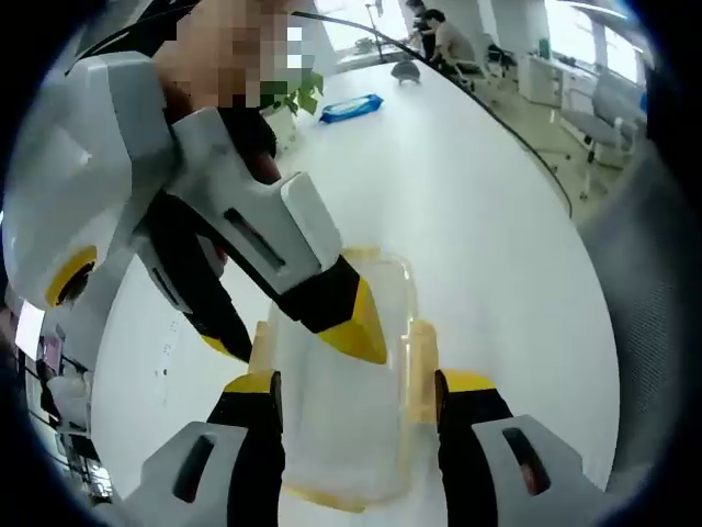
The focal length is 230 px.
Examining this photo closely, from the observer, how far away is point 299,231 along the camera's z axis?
65 mm

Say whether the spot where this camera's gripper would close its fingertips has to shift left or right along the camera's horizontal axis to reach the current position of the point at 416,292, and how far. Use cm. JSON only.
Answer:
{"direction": "right", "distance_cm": 5.8}

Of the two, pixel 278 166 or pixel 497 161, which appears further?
pixel 278 166

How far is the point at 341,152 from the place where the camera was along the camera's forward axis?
0.42m

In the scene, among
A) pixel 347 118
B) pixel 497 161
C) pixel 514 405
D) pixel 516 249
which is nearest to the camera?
pixel 514 405

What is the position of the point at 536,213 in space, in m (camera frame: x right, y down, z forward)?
(0.227, -0.063, 0.226)

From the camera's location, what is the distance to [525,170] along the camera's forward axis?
27.1 cm

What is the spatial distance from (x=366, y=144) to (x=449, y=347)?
0.39 metres

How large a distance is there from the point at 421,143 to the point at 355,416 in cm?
42.2

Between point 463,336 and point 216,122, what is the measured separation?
0.703 feet

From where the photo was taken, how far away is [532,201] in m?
0.24

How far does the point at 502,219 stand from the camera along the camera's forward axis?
0.24 meters

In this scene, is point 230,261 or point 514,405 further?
point 230,261

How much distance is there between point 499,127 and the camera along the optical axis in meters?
0.36

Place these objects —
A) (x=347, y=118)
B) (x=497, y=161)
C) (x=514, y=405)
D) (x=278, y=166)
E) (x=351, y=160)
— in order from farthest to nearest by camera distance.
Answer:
(x=347, y=118) → (x=278, y=166) → (x=351, y=160) → (x=497, y=161) → (x=514, y=405)

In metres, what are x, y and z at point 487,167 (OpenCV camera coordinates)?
(0.198, -0.146, 0.294)

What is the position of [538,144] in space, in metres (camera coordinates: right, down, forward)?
(1.734, -1.142, 1.508)

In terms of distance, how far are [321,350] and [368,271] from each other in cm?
9.4

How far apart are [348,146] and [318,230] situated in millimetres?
428

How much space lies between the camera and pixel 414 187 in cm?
30.7

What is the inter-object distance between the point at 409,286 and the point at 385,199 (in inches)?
5.47

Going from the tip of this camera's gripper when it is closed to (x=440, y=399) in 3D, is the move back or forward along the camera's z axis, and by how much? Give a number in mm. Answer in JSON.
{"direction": "back", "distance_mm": 47}

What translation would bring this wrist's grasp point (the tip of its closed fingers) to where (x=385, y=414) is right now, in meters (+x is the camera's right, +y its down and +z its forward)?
(0.025, 0.074, 0.038)

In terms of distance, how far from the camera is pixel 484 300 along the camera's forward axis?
0.19m

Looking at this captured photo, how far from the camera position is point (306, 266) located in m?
0.07

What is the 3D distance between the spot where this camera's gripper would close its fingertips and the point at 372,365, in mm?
78

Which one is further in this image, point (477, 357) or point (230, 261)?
point (230, 261)
